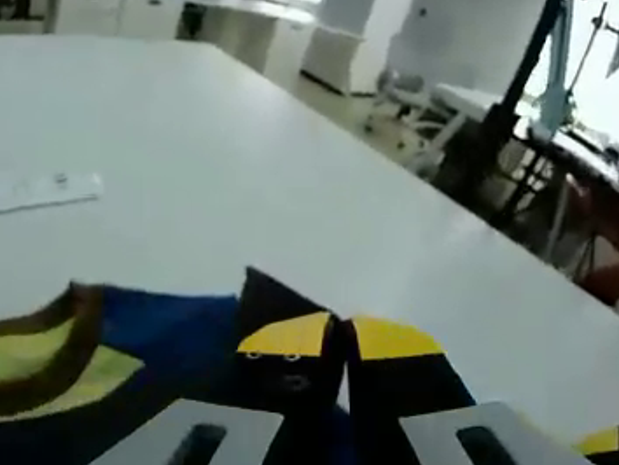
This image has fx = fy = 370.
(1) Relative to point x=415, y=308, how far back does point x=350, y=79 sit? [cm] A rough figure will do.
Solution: 344 cm.
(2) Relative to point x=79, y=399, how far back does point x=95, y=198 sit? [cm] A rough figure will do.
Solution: 14 cm.
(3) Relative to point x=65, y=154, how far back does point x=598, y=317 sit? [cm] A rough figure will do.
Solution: 6 cm.
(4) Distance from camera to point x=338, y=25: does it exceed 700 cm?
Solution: No
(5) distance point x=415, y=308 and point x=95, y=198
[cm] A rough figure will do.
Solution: Close to 30 cm.
